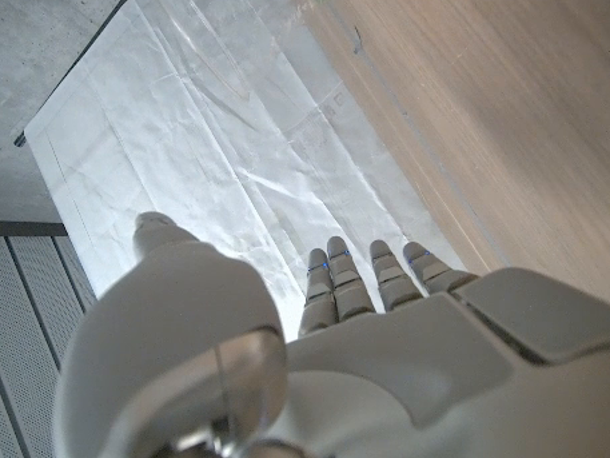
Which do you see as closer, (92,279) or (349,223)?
(349,223)

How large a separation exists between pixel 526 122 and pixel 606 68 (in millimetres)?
60

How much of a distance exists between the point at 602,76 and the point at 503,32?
50 mm

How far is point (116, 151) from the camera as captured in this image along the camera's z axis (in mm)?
851

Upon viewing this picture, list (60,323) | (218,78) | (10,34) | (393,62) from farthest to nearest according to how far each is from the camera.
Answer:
(60,323)
(10,34)
(218,78)
(393,62)

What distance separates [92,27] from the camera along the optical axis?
0.97 meters

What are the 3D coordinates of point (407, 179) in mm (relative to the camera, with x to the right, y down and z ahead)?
(212, -93, 615)

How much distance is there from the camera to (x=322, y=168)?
2.208 feet

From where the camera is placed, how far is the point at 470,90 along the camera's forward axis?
200 millimetres

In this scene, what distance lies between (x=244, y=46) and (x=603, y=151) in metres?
0.78

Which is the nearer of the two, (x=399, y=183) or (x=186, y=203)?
(x=399, y=183)

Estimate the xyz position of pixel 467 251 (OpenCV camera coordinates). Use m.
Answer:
(0.266, 0.035, 0.482)

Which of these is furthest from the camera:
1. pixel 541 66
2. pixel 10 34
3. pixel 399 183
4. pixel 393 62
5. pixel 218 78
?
pixel 10 34

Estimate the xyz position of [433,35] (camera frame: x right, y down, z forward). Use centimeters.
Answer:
(8.8, -12.1, 20.6)

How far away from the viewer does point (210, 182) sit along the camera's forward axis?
0.76 meters

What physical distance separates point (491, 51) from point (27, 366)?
5.590 ft

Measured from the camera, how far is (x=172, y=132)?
2.617 ft

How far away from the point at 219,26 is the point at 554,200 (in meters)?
0.83

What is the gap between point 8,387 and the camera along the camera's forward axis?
1110 mm

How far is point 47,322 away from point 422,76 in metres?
1.73

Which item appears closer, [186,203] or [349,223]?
[349,223]

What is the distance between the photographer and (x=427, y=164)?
40.9cm

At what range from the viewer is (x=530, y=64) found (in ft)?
0.46
